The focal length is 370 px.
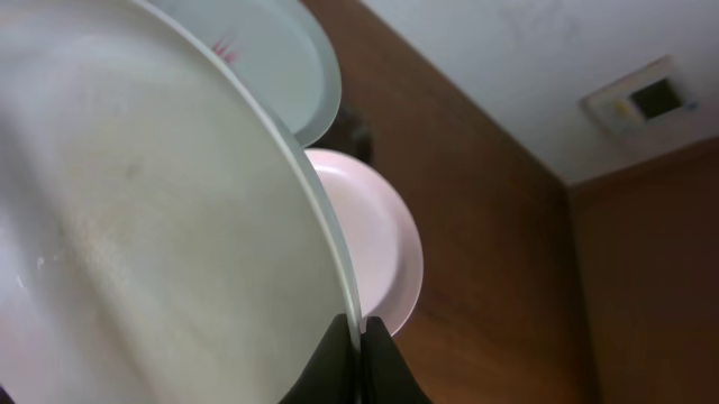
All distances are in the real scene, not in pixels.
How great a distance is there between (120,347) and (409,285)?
0.306m

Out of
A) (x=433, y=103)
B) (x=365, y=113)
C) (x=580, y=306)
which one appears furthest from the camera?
(x=580, y=306)

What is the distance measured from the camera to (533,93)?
0.644 m

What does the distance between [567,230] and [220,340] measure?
81.1 cm

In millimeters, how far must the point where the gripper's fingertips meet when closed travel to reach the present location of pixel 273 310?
23

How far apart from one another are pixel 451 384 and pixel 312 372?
0.400 m

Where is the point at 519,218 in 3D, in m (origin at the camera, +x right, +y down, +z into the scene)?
(0.287, 0.031, 0.638)

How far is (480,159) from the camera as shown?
24.36 inches

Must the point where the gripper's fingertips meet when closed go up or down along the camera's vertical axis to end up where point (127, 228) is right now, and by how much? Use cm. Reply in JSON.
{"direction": "up", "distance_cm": 2.7}

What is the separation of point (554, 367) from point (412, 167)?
381mm

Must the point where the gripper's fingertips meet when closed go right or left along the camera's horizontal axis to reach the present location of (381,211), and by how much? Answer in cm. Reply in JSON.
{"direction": "right", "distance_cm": 2.8}

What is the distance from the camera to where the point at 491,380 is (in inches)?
17.69

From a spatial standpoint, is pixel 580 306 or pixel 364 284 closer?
pixel 364 284

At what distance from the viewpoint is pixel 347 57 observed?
48.2 cm

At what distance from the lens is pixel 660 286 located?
632mm

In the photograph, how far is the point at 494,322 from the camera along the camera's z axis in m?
0.492

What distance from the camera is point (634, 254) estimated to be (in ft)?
2.230

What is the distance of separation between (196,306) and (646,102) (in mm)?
775

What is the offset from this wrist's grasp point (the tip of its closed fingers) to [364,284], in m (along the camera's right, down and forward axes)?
(0.008, 0.048, 0.267)

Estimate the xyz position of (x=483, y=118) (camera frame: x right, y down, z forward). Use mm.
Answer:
(237, -153, 678)

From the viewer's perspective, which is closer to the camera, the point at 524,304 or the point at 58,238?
the point at 58,238

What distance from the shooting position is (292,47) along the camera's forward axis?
1.287 feet

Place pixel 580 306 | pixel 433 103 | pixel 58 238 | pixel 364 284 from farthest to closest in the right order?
pixel 580 306 → pixel 433 103 → pixel 364 284 → pixel 58 238

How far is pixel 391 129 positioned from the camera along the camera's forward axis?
49.1 centimetres

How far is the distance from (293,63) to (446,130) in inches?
11.26

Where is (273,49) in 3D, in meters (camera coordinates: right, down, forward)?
(-0.086, -0.157, 0.379)

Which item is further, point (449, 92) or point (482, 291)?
point (449, 92)
